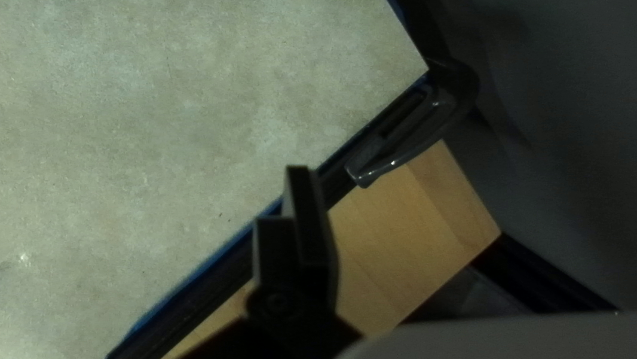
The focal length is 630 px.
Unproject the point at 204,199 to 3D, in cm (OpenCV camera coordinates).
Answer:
(-7.3, 1.3, 40.3)

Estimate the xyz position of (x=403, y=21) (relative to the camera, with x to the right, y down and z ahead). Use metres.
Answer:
(0.053, -0.100, 0.418)

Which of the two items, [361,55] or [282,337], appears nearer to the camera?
[282,337]

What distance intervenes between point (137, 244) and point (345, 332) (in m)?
0.317

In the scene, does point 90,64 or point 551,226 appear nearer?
point 90,64

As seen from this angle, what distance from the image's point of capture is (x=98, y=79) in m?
0.348

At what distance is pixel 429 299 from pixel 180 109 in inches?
10.24

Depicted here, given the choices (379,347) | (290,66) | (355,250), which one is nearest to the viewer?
(379,347)

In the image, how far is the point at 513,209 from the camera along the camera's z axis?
698 millimetres

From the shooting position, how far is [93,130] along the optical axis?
0.356 m

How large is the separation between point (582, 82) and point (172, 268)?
0.296 meters

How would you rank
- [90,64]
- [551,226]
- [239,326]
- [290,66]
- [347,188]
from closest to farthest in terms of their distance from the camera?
[239,326], [90,64], [290,66], [347,188], [551,226]

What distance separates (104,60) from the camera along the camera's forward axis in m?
0.345

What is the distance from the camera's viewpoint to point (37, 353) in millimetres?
392

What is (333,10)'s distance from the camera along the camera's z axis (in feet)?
1.292

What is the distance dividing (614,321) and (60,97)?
0.319 metres

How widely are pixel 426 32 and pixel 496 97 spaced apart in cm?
15.1

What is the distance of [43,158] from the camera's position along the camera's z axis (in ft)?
1.147

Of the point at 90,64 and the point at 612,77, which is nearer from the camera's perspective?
the point at 90,64

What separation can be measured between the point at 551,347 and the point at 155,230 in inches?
13.40

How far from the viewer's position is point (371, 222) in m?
0.467

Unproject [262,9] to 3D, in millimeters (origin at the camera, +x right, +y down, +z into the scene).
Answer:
(-33, -100, 374)

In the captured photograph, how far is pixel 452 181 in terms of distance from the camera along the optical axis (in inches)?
19.05
